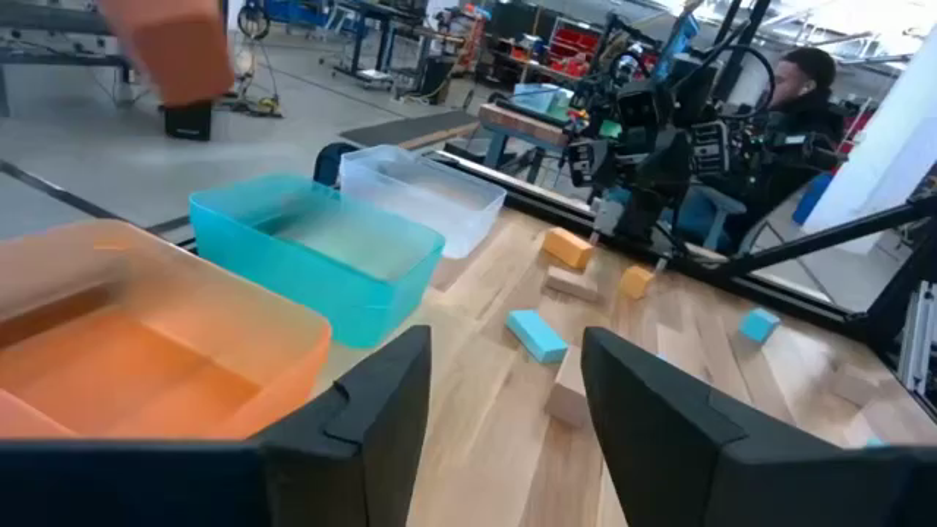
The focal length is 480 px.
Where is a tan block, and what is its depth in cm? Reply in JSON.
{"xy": [571, 283], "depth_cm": 56.1}
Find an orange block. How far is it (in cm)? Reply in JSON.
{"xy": [564, 243], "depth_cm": 63.3}
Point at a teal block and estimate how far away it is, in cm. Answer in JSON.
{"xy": [538, 337], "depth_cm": 42.8}
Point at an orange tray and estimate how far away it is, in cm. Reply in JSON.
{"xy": [154, 350], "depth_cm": 30.8}
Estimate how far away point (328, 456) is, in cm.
5.1
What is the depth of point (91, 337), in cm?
30.1
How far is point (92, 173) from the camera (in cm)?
240.9
